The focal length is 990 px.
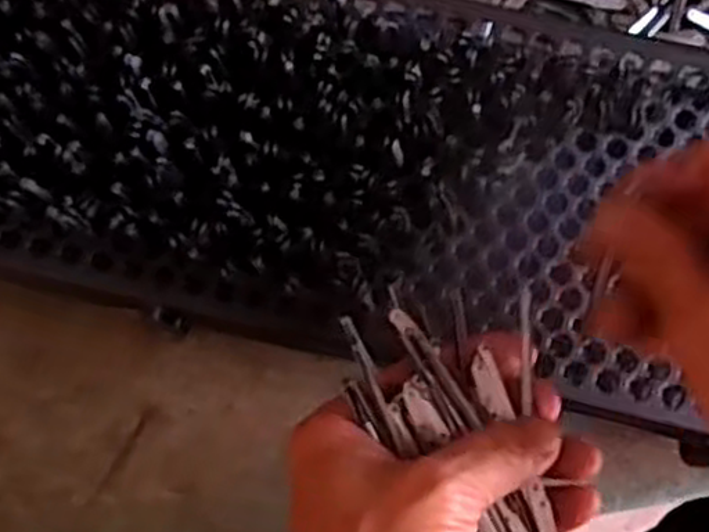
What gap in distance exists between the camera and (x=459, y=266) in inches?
14.61

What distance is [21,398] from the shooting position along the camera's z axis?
1.408 feet

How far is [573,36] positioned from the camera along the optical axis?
0.468 m

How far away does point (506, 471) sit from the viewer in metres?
0.297

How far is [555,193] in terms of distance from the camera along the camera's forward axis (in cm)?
37.5

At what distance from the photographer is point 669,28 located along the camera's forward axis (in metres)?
0.454

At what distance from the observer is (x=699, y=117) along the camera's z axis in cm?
38.0

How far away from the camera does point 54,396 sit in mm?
428

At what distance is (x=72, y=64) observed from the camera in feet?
1.213
